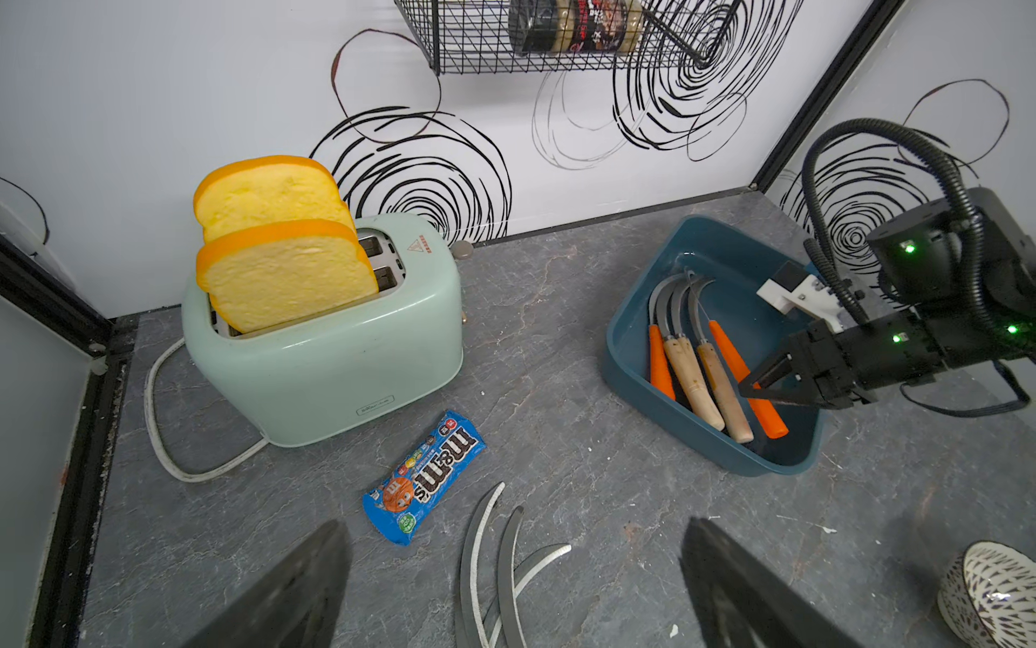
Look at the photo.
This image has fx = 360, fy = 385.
Q: How is the orange-handled sickle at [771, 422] positioned relative to the camera? Give its x, y, z in cm, where the axes are x right, y down, z forward.
A: (30.4, 10.5, 42.8)
Q: Measured from the camera, what are the coordinates of the candy pack along x right, y down, z forward? Please use cm.
A: (-11.2, 16.3, 35.9)
